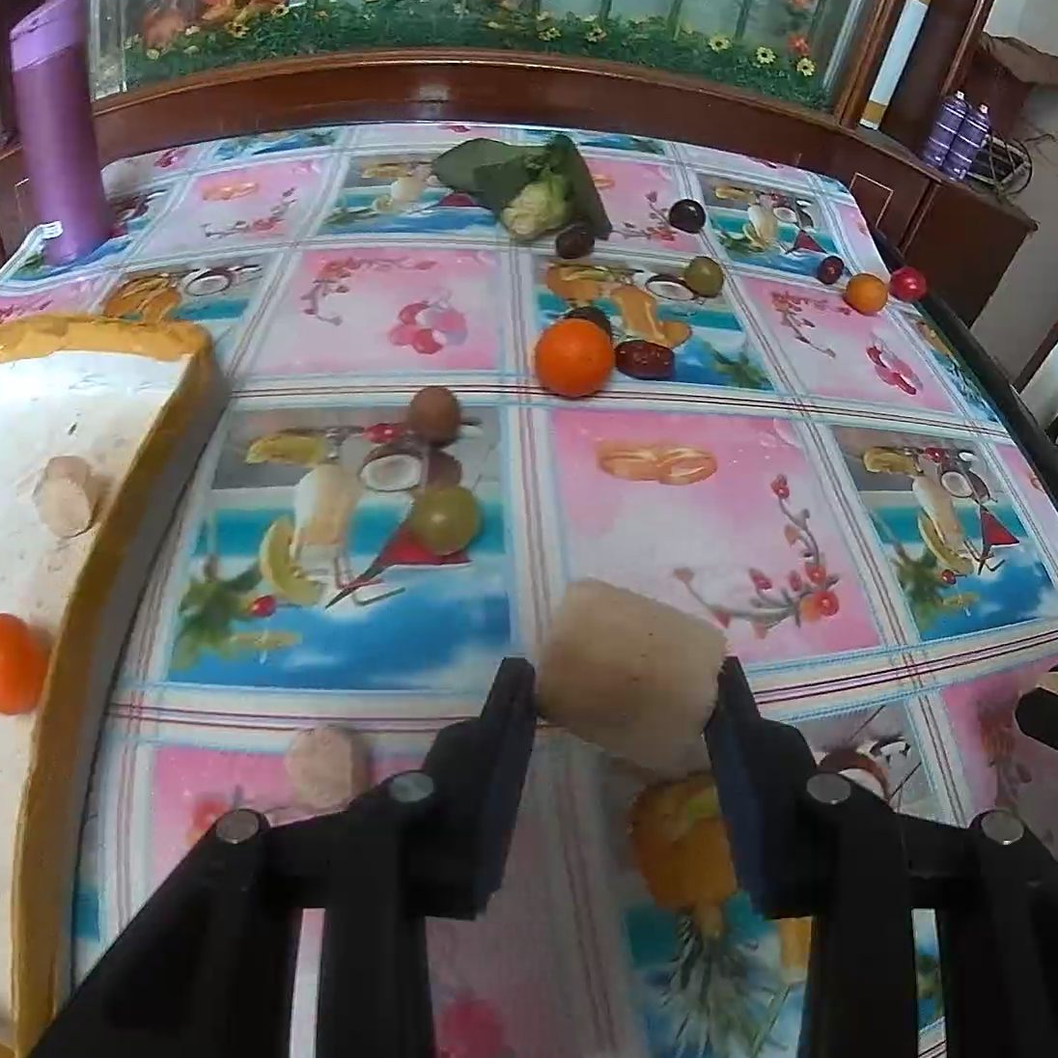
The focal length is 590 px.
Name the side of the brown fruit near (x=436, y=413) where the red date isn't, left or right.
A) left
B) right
A

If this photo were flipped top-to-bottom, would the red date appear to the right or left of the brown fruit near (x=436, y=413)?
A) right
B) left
A

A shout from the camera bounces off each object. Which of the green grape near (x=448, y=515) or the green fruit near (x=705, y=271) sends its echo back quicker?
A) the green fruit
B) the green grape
B

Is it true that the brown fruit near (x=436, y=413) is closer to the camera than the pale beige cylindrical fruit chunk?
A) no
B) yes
A

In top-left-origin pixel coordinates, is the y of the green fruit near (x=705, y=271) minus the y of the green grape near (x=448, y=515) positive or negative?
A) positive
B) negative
B

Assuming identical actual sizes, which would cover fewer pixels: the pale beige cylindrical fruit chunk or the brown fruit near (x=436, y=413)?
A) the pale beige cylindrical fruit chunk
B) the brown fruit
B

